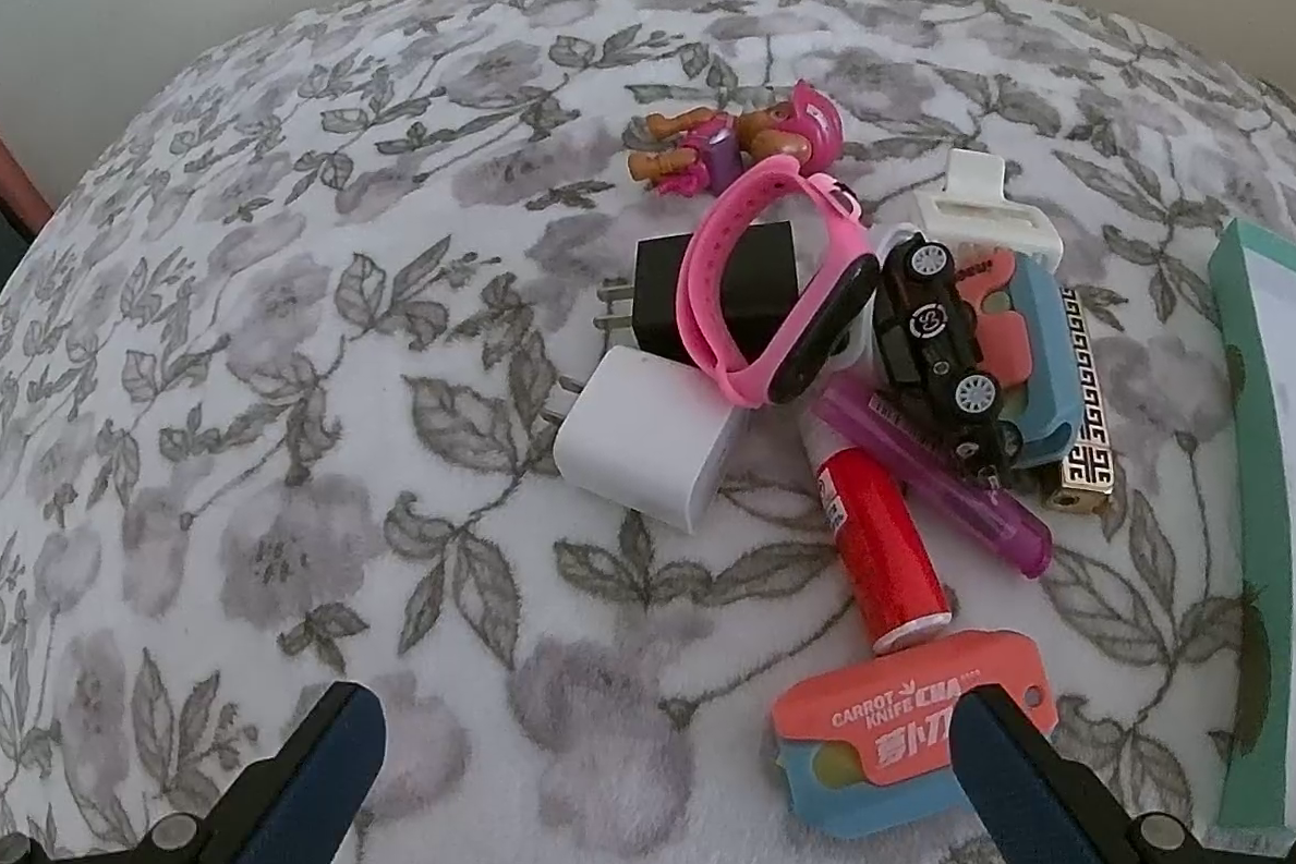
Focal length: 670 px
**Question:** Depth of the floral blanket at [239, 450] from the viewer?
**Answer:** 23.1 cm

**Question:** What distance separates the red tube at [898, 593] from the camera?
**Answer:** 15.5 cm

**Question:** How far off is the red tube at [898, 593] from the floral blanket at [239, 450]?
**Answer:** 24.4 cm

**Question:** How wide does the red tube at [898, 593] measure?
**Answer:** 2.0 cm

